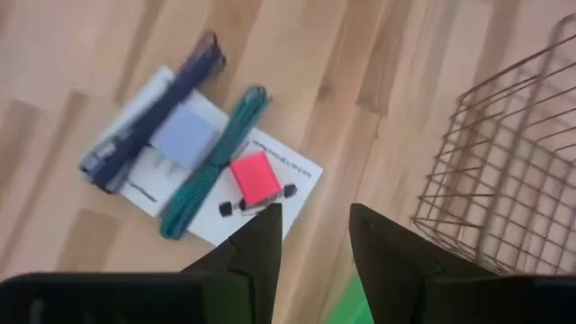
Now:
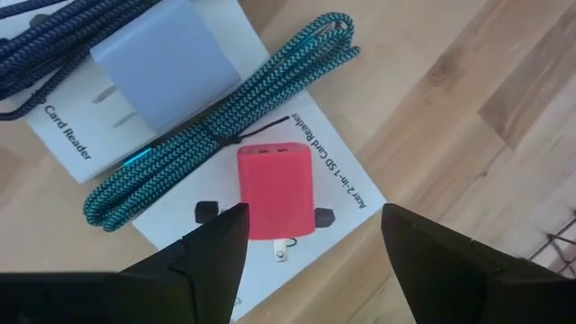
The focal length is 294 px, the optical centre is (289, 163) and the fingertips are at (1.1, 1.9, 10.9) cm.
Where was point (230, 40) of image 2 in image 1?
[208, 116]
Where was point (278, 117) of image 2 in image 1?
[244, 144]
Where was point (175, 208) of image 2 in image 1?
[208, 212]
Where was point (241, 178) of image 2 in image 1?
[238, 182]
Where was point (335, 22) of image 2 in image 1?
[256, 90]
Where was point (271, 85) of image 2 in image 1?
[235, 130]
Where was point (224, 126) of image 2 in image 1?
[220, 159]
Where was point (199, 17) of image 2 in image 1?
[193, 111]
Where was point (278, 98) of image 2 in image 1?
[241, 135]
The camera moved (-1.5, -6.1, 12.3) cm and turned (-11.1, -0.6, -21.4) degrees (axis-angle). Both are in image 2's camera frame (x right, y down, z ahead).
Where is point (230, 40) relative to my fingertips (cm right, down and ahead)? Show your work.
Same point in image 1: (208, 116)
Lens distortion: small, but there's too little parallax to triangulate reliably
Depth by eye ≈ 14.3 cm
Right of the camera = (x − centre x) × depth / focal length = (230 − 289) × 14.3 / 294 = -2.9 cm
Down from the camera = (y − centre y) × depth / focal length = (40 − 163) × 14.3 / 294 = -6.0 cm
Offset = (right, down, depth) − fingertips = (-2.9, -6.0, 14.3) − (1.1, 1.9, 10.9) = (-4.0, -7.9, 3.4) cm
If I closed now, would that point be between the fingertips? no
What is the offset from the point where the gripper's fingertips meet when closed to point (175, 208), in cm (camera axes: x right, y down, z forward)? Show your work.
Same point in image 1: (208, 212)
Lens distortion: small
Without the rotation = (208, 212) rotated by (11.1, 0.6, 21.4) degrees = (210, 124)
Parallax in y = 124 − 208 = -84 px
Pixels from centre = 124 − 163 = -39 px
Depth = (focal length × move down − pixels from centre × move ahead) / parallax = (294 × (-6.1) − (-39) × 12.3) / (-84) = (-1793.4 − (-479.7)) / (-84) = -1313.7 / (-84) = 15.6 cm
Right of the camera = (x − centre x) × depth / focal length = (175 − 289) × 15.6 / 294 = -6.0 cm
Down from the camera = (y − centre y) × depth / focal length = (208 − 163) × 15.6 / 294 = 2.4 cm
Offset = (right, down, depth) − fingertips = (-6.0, 2.4, 15.6) − (1.1, 1.9, 10.9) = (-7.1, 0.5, 4.7) cm
If I closed now, would that point be between the fingertips? no
